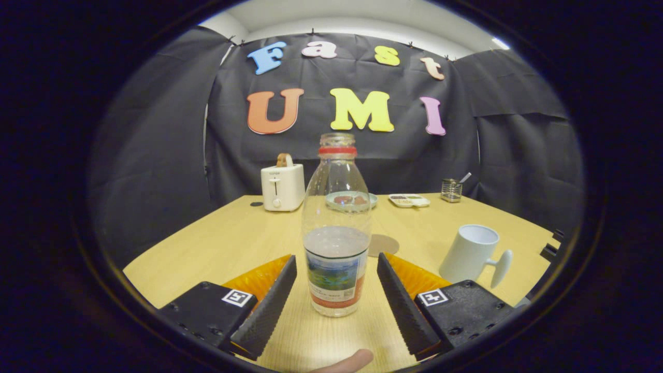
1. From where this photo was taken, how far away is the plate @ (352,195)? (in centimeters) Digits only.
12.5
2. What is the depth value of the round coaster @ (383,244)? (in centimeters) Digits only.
31.7
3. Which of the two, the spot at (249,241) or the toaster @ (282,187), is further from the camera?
toaster @ (282,187)
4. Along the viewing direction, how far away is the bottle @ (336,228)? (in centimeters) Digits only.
12.3
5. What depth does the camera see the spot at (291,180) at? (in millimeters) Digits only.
540
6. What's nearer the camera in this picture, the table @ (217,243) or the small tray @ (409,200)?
table
